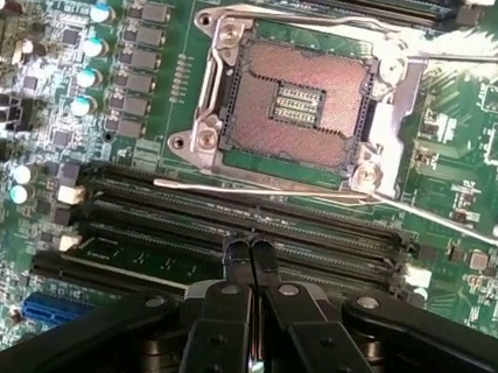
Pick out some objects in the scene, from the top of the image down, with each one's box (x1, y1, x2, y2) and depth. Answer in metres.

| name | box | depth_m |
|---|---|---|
| black memory slot | [94, 164, 412, 251] | 0.202 |
| black memory slot | [96, 191, 400, 269] | 0.200 |
| black memory slot | [94, 204, 395, 273] | 0.202 |
| black memory slot | [94, 207, 398, 288] | 0.203 |
| black memory slot | [89, 224, 401, 302] | 0.199 |
| black memory slot | [30, 251, 184, 296] | 0.202 |
| blue connector slot | [21, 291, 96, 326] | 0.204 |

